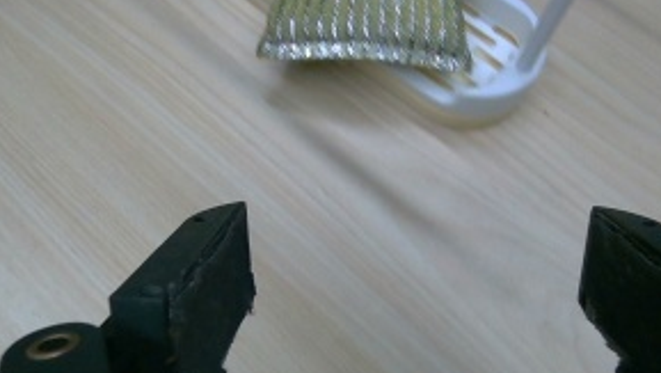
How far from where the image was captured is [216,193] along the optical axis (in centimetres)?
21.9

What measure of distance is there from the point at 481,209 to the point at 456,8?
8.8cm

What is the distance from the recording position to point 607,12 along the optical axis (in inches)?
10.21

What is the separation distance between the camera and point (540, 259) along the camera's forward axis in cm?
20.7

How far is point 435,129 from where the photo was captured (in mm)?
231

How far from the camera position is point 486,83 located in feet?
0.730

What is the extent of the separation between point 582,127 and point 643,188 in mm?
40

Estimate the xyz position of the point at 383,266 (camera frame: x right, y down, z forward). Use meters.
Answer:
(0.022, 0.034, 0.206)

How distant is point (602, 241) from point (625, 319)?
0.047 ft

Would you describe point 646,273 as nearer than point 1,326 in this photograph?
Yes

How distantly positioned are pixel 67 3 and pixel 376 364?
227 mm

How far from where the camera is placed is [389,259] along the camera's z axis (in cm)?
20.7

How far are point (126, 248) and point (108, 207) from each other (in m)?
0.021

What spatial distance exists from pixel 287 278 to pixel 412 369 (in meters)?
0.062

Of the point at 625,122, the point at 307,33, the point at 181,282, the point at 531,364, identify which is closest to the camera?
the point at 181,282

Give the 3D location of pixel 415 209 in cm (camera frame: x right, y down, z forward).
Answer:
(3.7, 1.0, 21.5)

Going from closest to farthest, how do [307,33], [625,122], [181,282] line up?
[181,282] → [307,33] → [625,122]

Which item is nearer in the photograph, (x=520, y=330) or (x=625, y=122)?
(x=520, y=330)

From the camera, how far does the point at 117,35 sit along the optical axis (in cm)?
25.1

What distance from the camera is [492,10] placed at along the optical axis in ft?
0.772

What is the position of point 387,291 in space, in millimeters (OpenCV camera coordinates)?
(24, 43, 202)

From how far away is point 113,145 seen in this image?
22.8 cm
